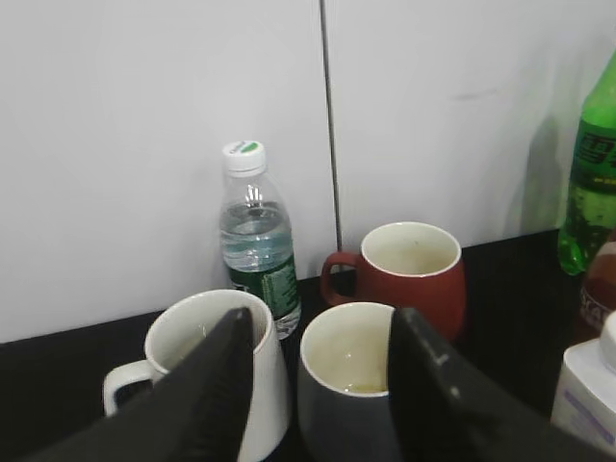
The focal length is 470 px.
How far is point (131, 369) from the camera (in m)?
0.30
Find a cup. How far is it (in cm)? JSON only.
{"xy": [407, 264], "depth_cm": 41.2}
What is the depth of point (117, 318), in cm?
46.0
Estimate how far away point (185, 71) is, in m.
0.38
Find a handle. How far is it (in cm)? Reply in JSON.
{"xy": [138, 371], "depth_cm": 30.0}
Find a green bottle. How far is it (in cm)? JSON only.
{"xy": [591, 202], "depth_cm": 41.0}
